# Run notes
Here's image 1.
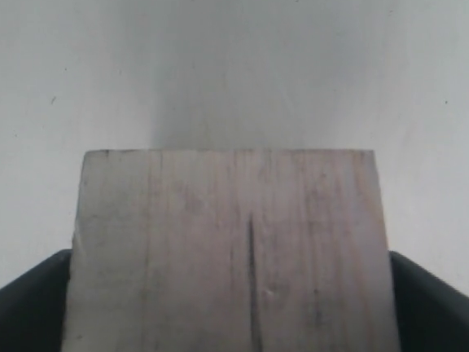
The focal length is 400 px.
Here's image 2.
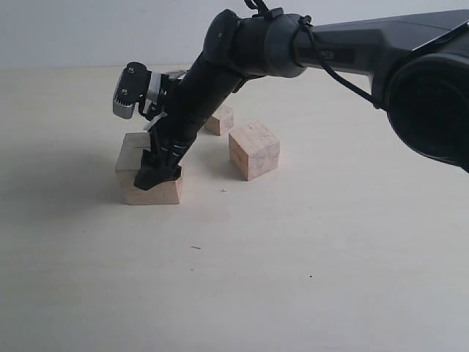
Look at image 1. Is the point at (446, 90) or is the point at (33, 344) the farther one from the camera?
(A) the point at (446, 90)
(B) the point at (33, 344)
A
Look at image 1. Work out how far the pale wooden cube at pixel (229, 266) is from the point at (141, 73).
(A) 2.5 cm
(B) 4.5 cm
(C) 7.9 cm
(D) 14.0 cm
D
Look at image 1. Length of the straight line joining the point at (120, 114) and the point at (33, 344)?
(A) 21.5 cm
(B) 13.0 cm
B
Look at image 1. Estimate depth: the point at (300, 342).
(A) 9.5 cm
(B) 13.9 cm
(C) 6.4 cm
A
